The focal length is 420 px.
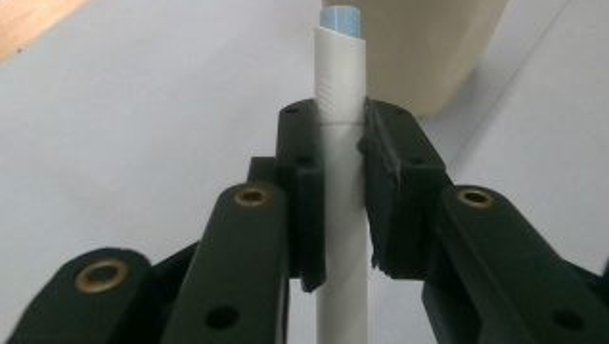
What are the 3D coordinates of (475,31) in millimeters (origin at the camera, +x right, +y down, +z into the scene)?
(84, -69, 201)

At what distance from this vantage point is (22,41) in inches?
13.32

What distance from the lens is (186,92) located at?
0.903 feet

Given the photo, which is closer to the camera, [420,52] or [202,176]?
[420,52]

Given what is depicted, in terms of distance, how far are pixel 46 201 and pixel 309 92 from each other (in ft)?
0.556

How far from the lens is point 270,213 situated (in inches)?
2.97

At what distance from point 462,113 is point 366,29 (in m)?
0.088

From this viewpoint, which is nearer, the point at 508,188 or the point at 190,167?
the point at 508,188

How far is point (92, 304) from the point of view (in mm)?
58

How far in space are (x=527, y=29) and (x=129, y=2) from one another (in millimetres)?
290

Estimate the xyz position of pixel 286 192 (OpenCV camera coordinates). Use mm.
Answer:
(-4, 4, 86)

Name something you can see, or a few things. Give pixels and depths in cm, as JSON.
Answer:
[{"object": "light blue end cap", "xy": [341, 21], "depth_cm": 9.5}]

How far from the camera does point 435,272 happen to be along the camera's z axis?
0.080m

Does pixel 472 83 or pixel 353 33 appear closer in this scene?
pixel 353 33

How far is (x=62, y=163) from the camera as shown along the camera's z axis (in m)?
0.256

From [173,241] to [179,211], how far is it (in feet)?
0.059

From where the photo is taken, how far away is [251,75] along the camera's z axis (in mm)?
278

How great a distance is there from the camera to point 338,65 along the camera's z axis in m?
0.095
